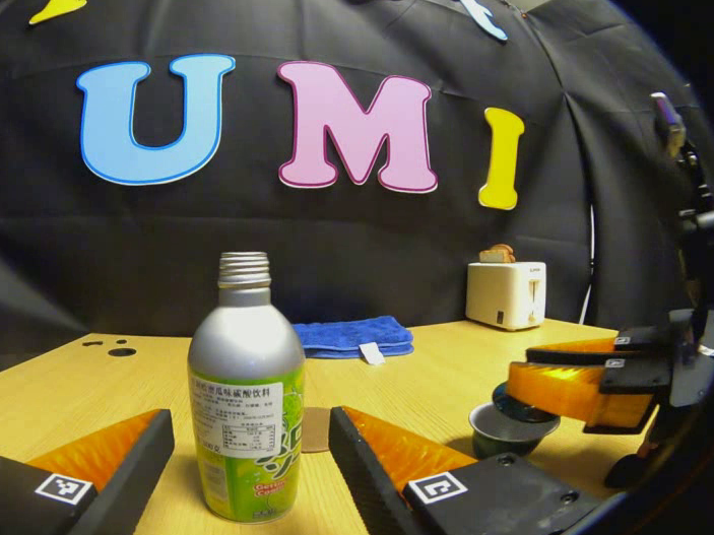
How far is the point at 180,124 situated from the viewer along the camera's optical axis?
470mm

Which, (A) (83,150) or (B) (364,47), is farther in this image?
(B) (364,47)

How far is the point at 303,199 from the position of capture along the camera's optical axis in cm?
58.6

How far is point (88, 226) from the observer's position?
43.8cm

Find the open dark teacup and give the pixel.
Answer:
(501, 430)

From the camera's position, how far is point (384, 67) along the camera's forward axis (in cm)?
60.4

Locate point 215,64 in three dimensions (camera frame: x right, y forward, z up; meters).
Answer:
(-0.233, 0.470, 0.454)

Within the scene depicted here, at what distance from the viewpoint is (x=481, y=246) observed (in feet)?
2.528

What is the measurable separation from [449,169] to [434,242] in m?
0.194

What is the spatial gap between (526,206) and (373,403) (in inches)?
27.44

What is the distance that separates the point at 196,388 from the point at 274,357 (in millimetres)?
46

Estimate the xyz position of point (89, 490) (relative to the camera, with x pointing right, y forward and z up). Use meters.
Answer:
(-0.069, 0.049, -0.079)

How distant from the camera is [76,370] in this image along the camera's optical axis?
33.2 centimetres

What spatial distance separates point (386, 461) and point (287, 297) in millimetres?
524

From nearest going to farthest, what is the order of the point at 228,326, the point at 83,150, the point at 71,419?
the point at 228,326 → the point at 71,419 → the point at 83,150

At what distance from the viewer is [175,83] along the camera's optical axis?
17.73 inches

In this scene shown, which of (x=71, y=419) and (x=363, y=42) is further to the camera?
(x=363, y=42)

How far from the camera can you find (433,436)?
28.4cm
